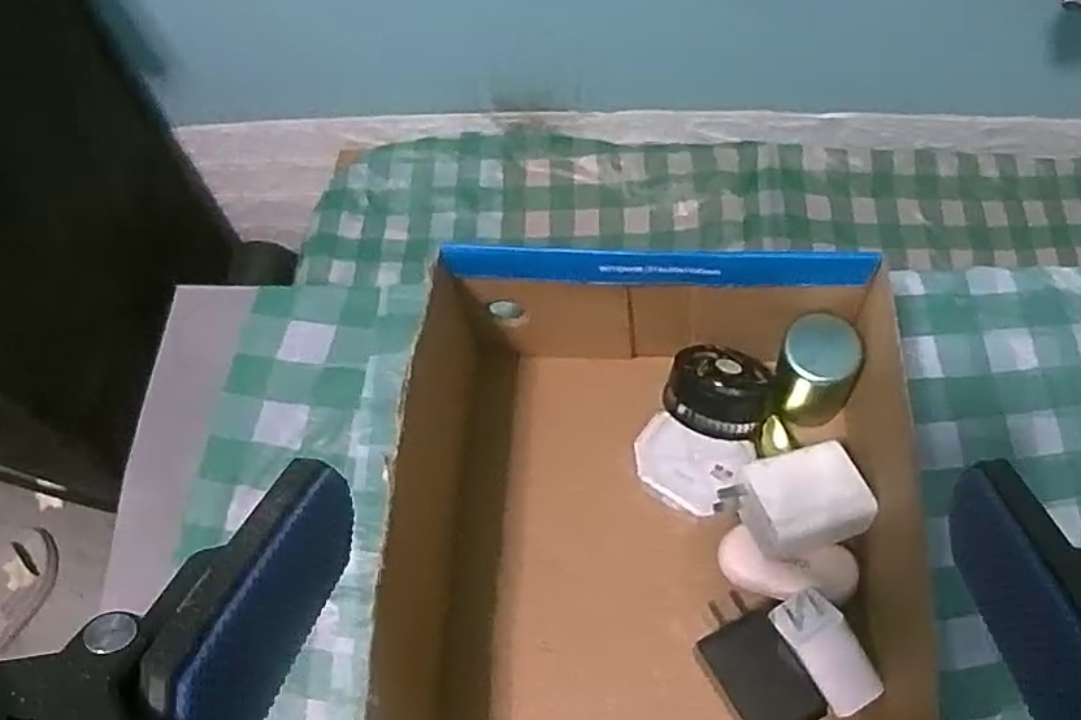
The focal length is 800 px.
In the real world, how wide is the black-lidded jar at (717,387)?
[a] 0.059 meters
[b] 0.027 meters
a
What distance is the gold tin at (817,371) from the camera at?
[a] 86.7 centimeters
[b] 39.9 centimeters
b
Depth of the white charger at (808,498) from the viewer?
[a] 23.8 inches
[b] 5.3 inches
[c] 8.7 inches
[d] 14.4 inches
d
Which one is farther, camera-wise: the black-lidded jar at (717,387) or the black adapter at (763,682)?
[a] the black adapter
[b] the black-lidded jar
b
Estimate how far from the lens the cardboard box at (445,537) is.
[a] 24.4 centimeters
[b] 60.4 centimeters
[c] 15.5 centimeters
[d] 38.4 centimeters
d
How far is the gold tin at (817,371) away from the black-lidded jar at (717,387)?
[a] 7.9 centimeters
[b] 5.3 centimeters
b
